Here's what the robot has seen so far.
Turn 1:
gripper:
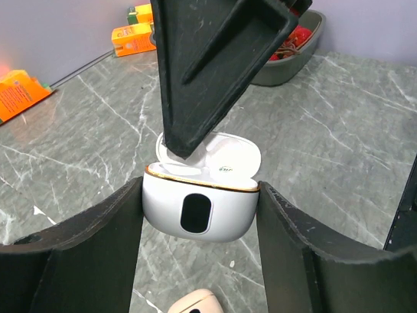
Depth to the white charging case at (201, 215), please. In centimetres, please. The white charging case at (201, 215) sits about 13.1 cm away.
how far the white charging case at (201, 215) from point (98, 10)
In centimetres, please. roughly 77.5 cm
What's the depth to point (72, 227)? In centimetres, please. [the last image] It's 8.9 cm away.
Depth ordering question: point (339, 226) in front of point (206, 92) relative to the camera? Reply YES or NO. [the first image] NO.
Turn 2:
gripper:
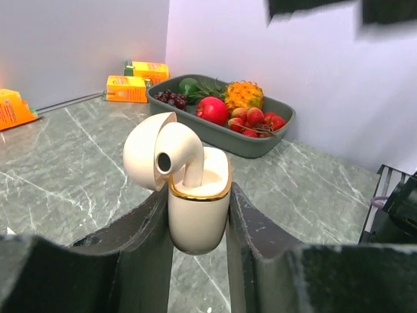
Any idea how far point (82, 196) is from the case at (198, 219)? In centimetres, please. Straight line: 45.4 cm.
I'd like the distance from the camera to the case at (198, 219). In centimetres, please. The camera is 10.1 cm from the case at (198, 219).
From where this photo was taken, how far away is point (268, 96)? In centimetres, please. 82.9 cm.
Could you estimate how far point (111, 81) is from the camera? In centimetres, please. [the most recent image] Point (111, 81) sits about 79.5 cm away.
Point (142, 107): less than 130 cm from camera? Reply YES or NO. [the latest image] YES.
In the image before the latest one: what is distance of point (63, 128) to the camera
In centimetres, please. 57.4 cm.
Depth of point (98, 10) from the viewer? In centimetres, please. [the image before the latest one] Somewhere near 74.3 cm.
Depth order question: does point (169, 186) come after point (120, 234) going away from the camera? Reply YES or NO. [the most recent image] YES.
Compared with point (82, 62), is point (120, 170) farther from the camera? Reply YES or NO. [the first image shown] NO.
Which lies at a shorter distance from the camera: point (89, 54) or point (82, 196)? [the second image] That's point (82, 196).
